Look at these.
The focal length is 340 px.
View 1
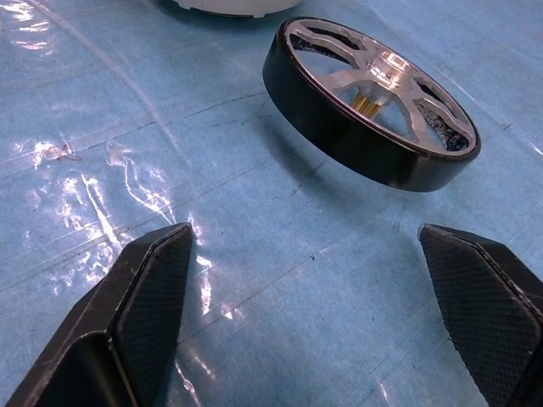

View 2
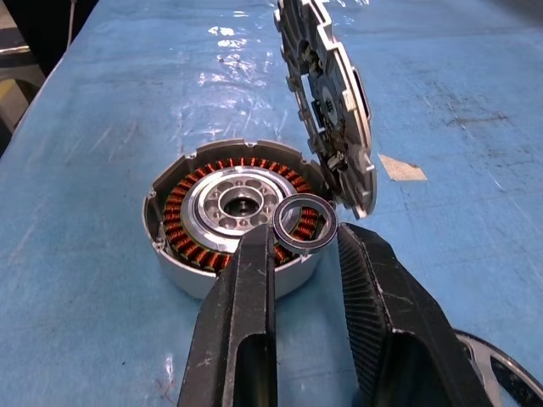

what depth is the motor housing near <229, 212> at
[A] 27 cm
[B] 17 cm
[B]
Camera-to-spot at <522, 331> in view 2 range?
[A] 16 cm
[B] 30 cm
[A]
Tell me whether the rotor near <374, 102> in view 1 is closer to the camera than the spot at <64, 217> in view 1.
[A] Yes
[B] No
[B]
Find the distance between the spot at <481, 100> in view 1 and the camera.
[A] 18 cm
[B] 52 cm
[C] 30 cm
[A]
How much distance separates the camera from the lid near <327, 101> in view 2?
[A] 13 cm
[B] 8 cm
[A]
